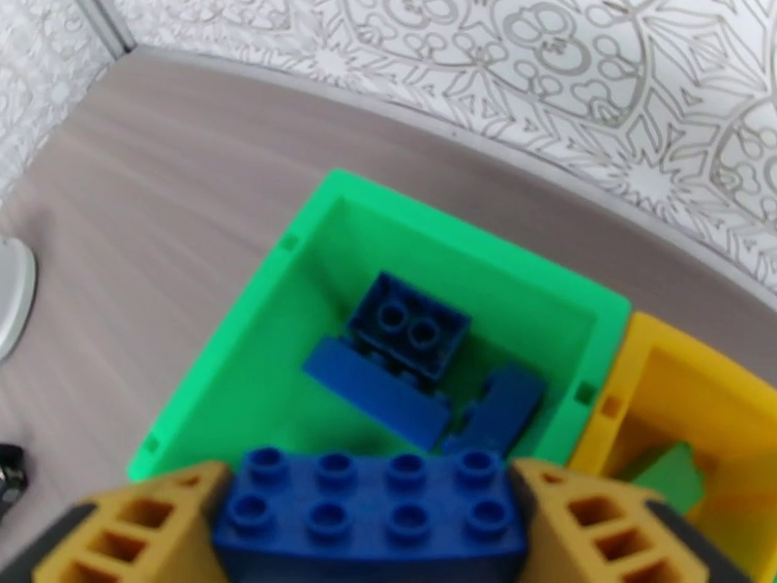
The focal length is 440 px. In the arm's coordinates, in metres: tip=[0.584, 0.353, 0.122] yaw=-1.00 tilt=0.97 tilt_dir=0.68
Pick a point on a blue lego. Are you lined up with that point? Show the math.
Blue lego: at (372, 502)
Where the gripper would land, going straight down: (384, 485)
Gap right in the picture ≈ 0.001 m
Gap up in the picture ≈ -0.004 m
Picture right, in the arm's axes = (cos(yaw), sin(yaw)) = (cos(-1.00), sin(-1.00)) = (0.540, -0.841)
Picture up, in the arm's axes = (-sin(yaw), cos(yaw)) = (0.841, 0.540)
Move = gap right × picture right + gap up × picture up = 0.001 × (0.540, -0.841) + (-0.004) × (0.841, 0.540) = (-0.003, -0.003) m
New position = tip + move = (0.584, 0.353) + (-0.003, -0.003) = (0.581, 0.350) m
Length of the move = √((-0.003)² + (-0.003)²) = 0.004 m
Lined up (within 0.02 m)? 0.004 < 0.02, so yes
